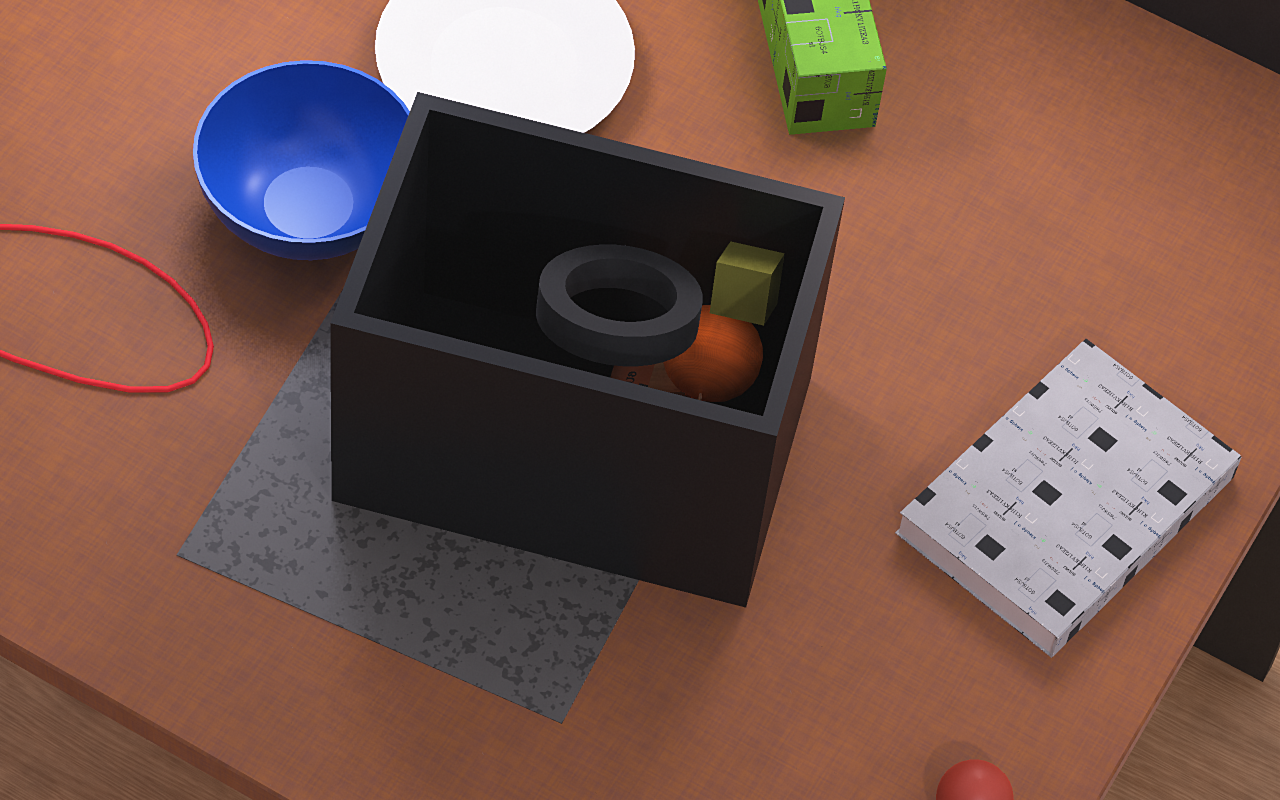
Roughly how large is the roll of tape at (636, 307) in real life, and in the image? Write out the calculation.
Actual span ≈ 10.9 cm
Edge pixels: (538, 295), (700, 315)
Span in pixels = √((700 − 538)² + (315 − 295)²) = 163 px
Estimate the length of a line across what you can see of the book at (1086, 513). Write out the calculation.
Actual span ≈ 14.8 cm
Edge pixels: (996, 422), (1141, 568)
Span in pixels = √((1141 − 996)² + (568 − 422)²) = 206 px
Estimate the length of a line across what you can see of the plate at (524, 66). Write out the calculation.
Actual span ≈ 19.3 cm
Edge pixels: (377, 66), (633, 66)
Span in pixels = 633 − 377 = 256 px
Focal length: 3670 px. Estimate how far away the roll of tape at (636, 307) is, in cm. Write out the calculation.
Distance from the camera = focal length × actual span ÷ span in pixels = 3670 × 10.9 ÷ 163 = 245.4 cm
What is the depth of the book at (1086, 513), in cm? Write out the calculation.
Distance from the camera = focal length × actual span ÷ span in pixels = 3670 × 14.8 ÷ 206 = 263.7 cm
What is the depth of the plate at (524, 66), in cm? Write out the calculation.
Distance from the camera = focal length × actual span ÷ span in pixels = 3670 × 19.3 ÷ 256 = 276.7 cm
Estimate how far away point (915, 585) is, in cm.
256.7
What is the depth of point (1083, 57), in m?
2.839
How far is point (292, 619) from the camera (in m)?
2.518
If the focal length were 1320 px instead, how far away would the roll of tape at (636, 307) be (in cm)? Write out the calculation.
Distance from the camera = focal length × actual span ÷ span in pixels = 1320 × 10.9 ÷ 163 = 88.3 cm
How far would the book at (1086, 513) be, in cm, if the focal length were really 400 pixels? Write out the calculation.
Distance from the camera = focal length × actual span ÷ span in pixels = 400 × 14.8 ÷ 206 = 28.7 cm
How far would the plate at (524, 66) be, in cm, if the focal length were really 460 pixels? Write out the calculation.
Distance from the camera = focal length × actual span ÷ span in pixels = 460 × 19.3 ÷ 256 = 34.7 cm
